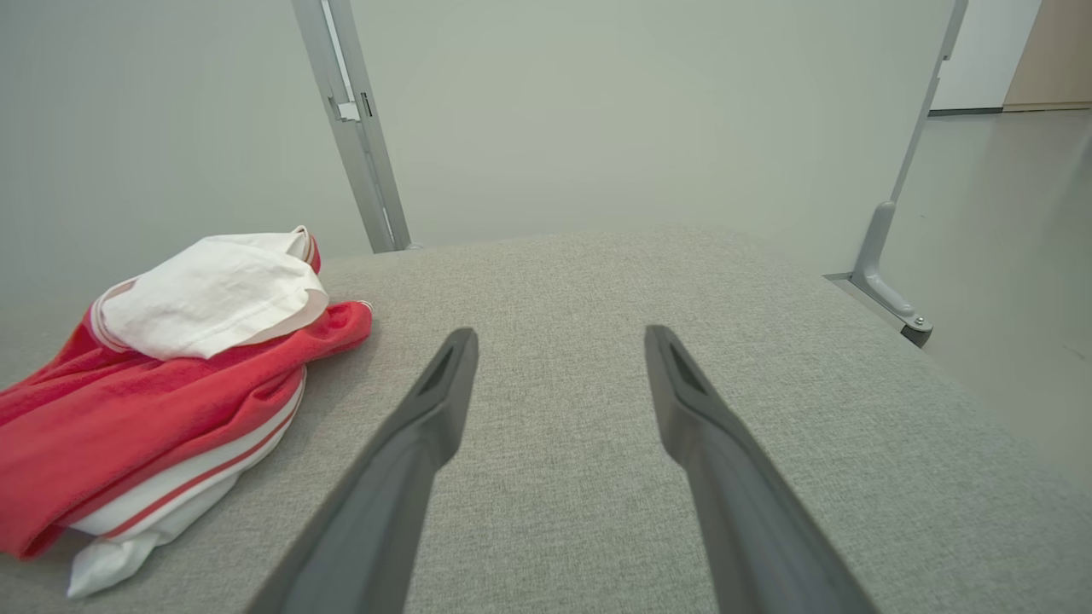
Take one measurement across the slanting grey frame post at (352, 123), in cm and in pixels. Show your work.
True size ~ 7.7 cm
Endpoints: (332, 129), (378, 116)
Size in the image = sqrt((378 - 332)**2 + (129 - 116)**2) = 48 px
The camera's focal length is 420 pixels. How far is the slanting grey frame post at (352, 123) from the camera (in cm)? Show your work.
Depth = focal length * true size / size in the image = 420 * 7.7 / 48 = 67.4 cm
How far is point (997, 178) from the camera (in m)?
1.674
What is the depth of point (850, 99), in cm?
72.6
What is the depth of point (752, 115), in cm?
72.8
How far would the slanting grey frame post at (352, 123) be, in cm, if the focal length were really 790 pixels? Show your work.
Depth = focal length * true size / size in the image = 790 * 7.7 / 48 = 126.7 cm
